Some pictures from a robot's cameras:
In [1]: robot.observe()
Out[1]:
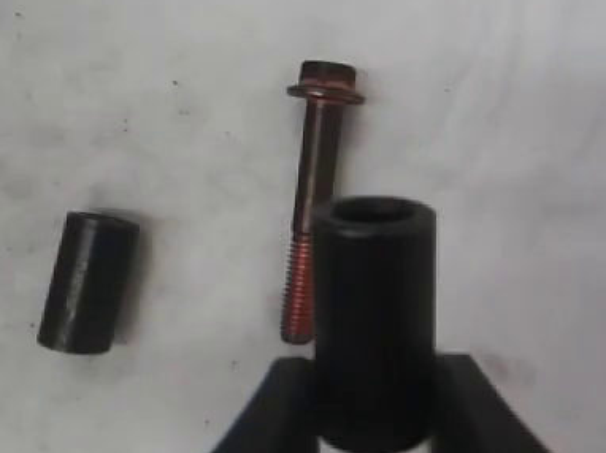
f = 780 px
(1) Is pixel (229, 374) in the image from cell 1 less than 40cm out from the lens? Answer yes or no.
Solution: Yes
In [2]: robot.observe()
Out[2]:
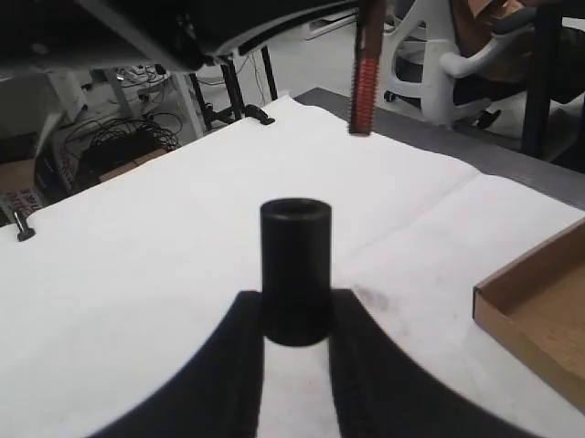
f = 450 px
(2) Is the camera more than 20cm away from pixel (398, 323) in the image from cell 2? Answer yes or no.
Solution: Yes
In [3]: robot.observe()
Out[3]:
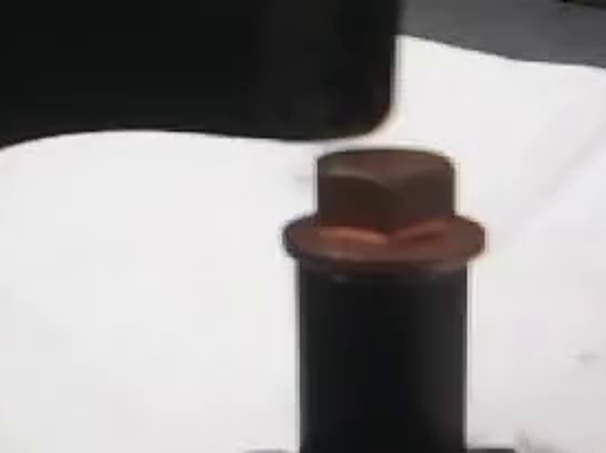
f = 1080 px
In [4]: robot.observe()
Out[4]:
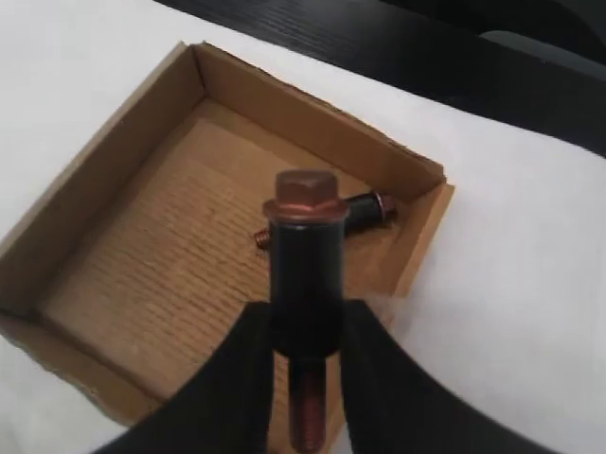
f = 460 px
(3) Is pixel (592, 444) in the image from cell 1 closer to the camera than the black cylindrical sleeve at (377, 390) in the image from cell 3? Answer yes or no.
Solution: No
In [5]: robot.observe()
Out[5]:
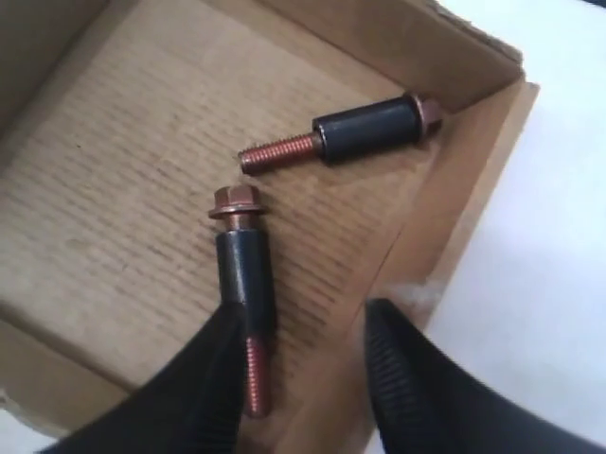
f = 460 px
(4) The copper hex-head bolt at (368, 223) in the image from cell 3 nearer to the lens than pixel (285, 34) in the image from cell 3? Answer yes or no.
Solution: Yes
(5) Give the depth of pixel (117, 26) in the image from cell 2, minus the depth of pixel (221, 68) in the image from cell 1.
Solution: -6.8cm
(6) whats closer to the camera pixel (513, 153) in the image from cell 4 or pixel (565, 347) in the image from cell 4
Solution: Pixel (565, 347) in the image from cell 4
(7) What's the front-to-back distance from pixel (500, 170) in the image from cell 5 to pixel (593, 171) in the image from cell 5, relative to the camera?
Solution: 4.9cm
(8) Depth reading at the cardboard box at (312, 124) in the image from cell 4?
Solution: 24.3cm
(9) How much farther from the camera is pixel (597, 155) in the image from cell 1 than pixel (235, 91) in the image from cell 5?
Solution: 3.1cm
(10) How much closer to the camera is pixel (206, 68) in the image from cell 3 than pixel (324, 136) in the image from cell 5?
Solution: 2.3cm
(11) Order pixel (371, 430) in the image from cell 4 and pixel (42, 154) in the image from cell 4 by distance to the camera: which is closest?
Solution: Pixel (371, 430) in the image from cell 4
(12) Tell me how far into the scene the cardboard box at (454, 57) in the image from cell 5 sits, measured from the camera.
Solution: 15.8cm
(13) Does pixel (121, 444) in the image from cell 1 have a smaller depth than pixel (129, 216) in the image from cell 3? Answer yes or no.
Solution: Yes
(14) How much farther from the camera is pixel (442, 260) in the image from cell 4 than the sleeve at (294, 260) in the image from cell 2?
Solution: 14.2cm
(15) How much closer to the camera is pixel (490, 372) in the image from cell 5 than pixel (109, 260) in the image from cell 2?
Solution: 37.4cm
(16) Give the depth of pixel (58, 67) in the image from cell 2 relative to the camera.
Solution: 17.7cm
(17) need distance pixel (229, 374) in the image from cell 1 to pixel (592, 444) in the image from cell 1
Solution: 10.1cm
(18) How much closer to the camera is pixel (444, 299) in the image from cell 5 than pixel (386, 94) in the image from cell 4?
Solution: 11.4cm
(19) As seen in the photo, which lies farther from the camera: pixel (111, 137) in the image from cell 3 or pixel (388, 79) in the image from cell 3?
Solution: Pixel (111, 137) in the image from cell 3
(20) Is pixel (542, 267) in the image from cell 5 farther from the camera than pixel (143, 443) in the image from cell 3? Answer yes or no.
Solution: No
